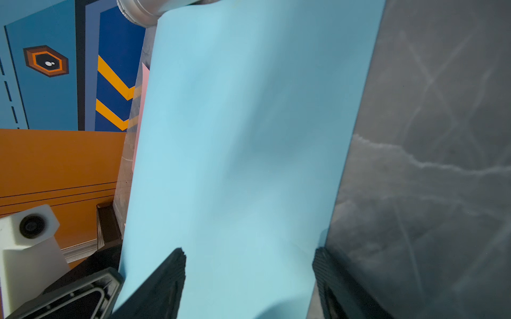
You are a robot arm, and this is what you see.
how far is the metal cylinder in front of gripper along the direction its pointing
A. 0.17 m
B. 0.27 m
A

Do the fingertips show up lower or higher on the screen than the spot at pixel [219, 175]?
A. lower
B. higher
A

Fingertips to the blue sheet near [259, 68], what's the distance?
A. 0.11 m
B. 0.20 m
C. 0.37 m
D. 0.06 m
A

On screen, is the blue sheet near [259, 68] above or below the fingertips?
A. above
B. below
A

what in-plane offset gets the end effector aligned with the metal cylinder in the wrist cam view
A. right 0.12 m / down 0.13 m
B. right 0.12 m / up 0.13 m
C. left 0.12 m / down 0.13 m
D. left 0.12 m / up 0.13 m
D

